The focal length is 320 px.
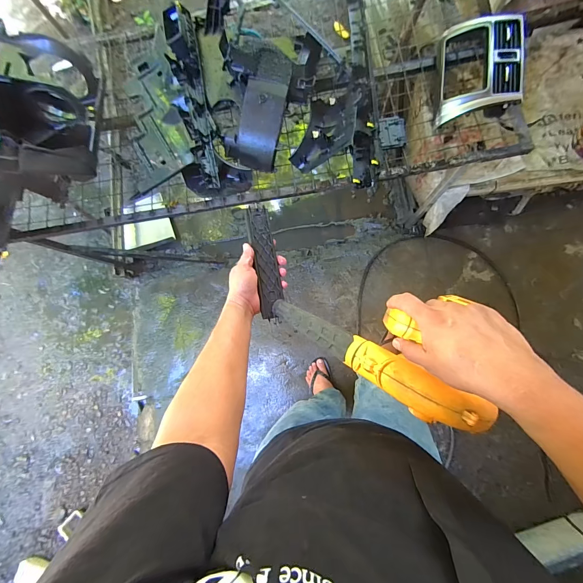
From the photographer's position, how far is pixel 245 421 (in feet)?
4.765

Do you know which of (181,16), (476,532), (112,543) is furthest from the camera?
(181,16)

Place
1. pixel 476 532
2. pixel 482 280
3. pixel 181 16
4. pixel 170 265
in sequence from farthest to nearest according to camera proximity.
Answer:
pixel 170 265
pixel 482 280
pixel 181 16
pixel 476 532

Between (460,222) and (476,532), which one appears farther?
(460,222)

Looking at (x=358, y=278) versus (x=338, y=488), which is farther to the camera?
(x=358, y=278)

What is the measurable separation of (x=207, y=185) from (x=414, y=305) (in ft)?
2.233

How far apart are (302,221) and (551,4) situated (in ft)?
4.042

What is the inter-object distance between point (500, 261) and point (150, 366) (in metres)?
1.695

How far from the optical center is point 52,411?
1735 millimetres

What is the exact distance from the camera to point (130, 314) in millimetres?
1664

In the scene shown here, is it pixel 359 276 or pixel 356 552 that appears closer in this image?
pixel 356 552

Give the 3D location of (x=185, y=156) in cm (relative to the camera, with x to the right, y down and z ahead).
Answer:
(-29.6, -37.4, 87.9)

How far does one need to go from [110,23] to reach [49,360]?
1.884 metres

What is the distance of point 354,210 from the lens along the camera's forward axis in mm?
2415

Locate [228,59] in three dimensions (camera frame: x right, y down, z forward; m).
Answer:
(-0.170, -0.621, 0.848)

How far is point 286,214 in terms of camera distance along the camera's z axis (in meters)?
1.678

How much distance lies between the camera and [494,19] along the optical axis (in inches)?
32.76

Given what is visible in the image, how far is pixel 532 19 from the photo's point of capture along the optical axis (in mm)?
1191

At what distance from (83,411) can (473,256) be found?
2.110 metres

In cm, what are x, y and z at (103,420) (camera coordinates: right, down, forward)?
(-100.8, 69.4, 170.1)

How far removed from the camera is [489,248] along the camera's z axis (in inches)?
55.74

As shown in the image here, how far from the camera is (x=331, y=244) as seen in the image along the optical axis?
1586mm

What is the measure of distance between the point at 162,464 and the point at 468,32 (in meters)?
1.245
